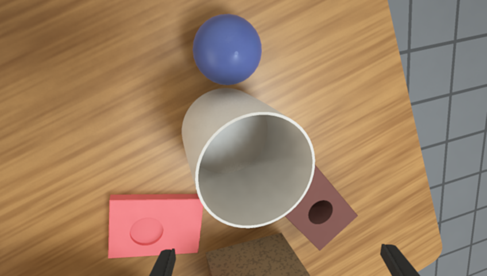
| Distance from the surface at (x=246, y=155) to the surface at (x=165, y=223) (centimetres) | 7.9 cm |
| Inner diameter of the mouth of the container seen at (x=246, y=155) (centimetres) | 6.4 cm |
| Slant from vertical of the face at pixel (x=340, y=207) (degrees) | 90 degrees |
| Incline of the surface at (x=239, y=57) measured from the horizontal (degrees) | 9 degrees |
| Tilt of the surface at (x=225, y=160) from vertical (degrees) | 90 degrees |
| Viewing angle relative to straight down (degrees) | 25 degrees |
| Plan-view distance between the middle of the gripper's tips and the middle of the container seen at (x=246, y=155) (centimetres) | 1.5 cm |
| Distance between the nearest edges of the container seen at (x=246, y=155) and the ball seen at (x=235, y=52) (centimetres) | 0.6 cm |
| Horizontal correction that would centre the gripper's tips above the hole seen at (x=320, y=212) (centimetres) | 10.8 cm |
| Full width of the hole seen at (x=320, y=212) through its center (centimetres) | 2.2 cm |
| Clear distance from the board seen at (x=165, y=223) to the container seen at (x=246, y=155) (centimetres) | 2.1 cm |
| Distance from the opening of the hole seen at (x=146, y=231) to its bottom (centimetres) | 0.3 cm |
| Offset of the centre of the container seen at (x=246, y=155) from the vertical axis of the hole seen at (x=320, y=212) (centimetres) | 9.6 cm |
